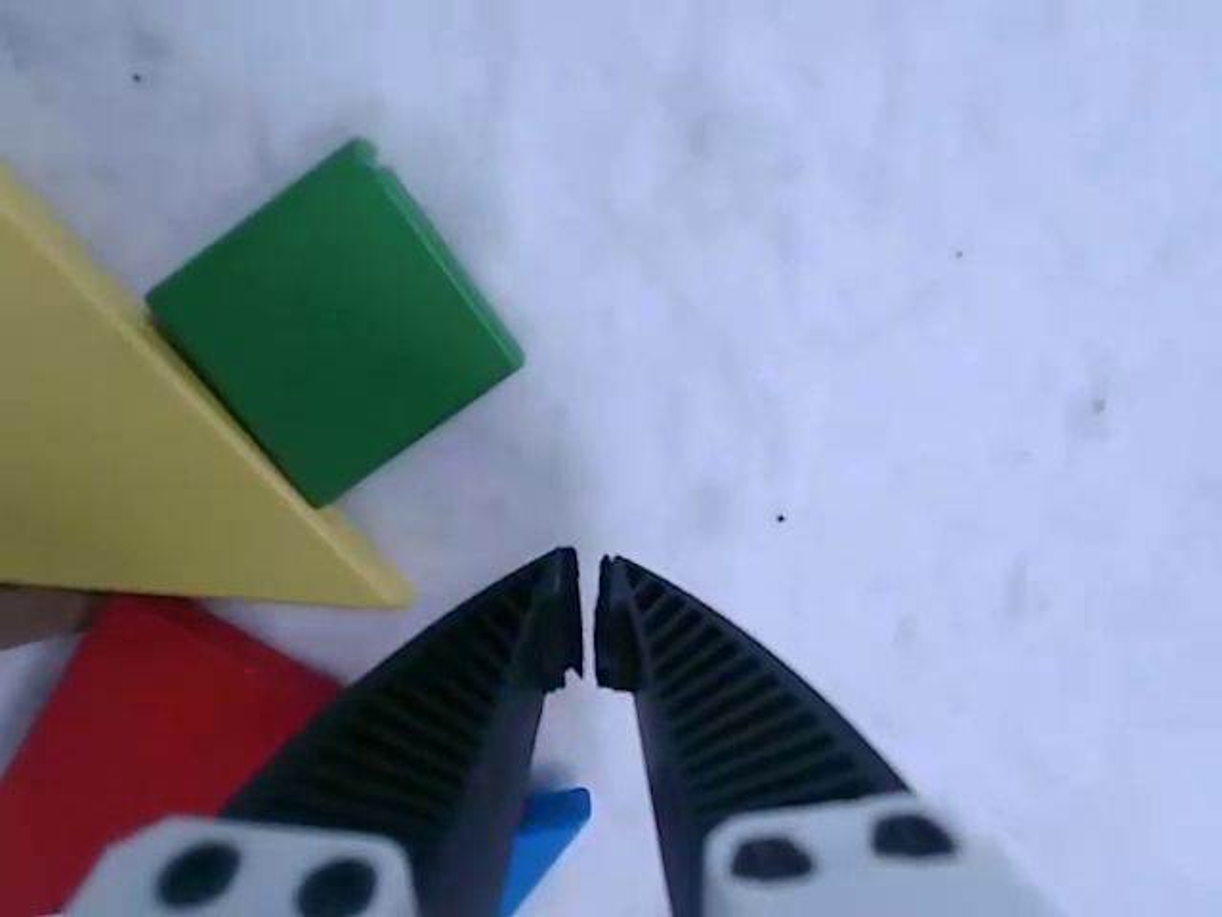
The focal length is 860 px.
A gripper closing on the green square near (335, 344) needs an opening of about four centimetres.
